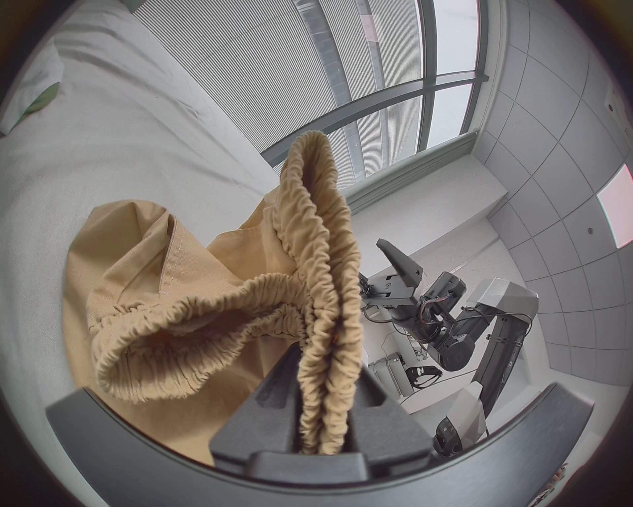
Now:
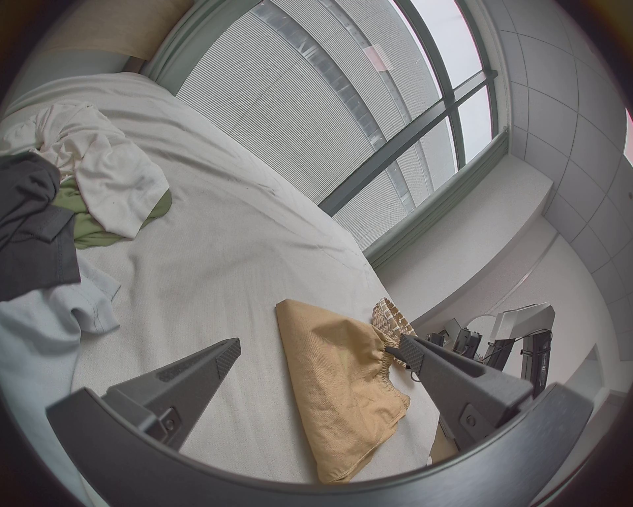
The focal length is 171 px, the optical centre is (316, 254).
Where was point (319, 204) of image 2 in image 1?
[263, 151]
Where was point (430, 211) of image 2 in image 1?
[379, 185]
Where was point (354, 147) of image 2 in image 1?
[313, 96]
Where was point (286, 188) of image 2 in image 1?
[219, 119]
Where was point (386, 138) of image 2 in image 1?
[351, 97]
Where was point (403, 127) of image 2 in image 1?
[373, 92]
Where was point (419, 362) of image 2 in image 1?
on the gripper
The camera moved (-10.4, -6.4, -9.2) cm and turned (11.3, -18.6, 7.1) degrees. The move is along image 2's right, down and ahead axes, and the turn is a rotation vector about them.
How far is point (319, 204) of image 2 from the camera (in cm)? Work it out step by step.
Match in image 1: (263, 151)
Lens distortion: too large to triangulate
Depth by eye ≈ 147.7 cm
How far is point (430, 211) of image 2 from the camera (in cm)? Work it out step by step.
Match in image 1: (379, 185)
Lens distortion: too large to triangulate
Depth by eye ≈ 160.9 cm
